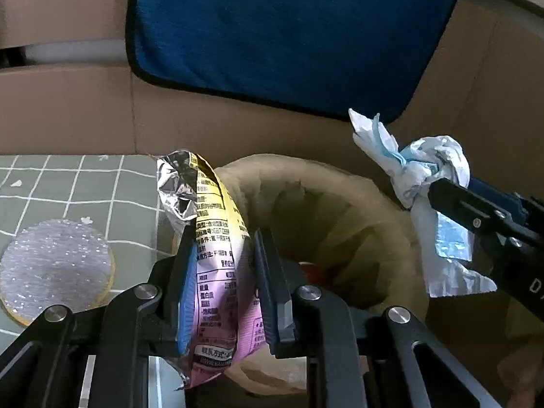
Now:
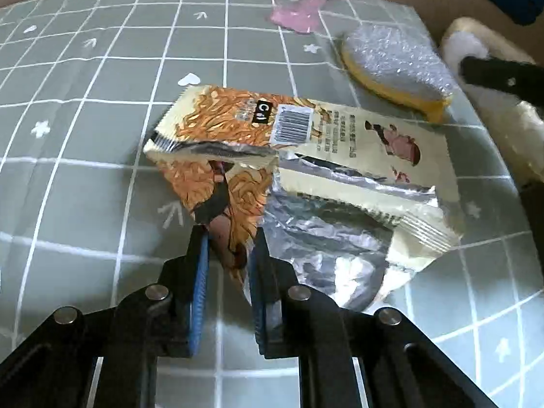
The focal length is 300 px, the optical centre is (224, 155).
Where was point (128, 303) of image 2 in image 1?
on the gripper
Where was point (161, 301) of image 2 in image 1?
on the gripper
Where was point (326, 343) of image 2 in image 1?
on the gripper
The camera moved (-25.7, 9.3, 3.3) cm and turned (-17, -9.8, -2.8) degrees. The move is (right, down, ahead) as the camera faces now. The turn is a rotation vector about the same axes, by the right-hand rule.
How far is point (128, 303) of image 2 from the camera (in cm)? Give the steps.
Same point in image 1: it moves with the camera, so can't triangulate
Depth by eye ≈ 6.9 cm
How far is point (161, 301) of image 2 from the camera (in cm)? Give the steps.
Same point in image 1: it moves with the camera, so can't triangulate
Depth by eye ≈ 7.1 cm
